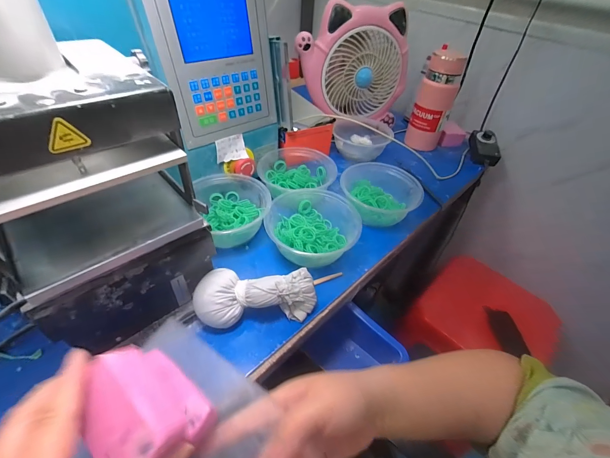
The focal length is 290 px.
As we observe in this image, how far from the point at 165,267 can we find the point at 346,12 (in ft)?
1.880

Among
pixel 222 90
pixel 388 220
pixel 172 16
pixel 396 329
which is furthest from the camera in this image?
pixel 396 329

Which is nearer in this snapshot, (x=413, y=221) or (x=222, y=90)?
(x=222, y=90)

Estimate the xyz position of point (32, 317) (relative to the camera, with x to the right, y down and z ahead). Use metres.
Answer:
(-0.214, 0.070, 0.237)

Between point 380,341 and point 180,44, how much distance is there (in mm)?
484

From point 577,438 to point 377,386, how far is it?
6.21 inches

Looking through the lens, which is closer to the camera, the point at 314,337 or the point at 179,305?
the point at 179,305

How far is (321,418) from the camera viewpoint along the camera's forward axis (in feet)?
0.691

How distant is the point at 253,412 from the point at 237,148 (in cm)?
37.7

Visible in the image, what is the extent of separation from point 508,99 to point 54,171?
921 millimetres

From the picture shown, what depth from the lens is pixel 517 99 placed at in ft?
2.275

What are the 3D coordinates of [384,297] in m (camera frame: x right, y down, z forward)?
(0.328, 0.282, 1.193)

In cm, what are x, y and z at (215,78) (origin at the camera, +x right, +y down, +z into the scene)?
(-12.4, -21.0, 41.0)

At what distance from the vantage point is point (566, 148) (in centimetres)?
50.5

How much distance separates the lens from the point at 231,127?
45.7 centimetres

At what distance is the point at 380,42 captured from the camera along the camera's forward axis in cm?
59.9

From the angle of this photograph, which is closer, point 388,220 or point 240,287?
point 240,287

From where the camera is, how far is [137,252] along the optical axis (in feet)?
0.840

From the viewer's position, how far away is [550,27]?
578 millimetres

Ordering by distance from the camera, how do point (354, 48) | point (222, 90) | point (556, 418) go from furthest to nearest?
1. point (354, 48)
2. point (222, 90)
3. point (556, 418)

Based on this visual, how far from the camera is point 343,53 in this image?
1.986ft

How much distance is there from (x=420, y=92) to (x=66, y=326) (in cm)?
70.8

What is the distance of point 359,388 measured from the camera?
23.7 centimetres
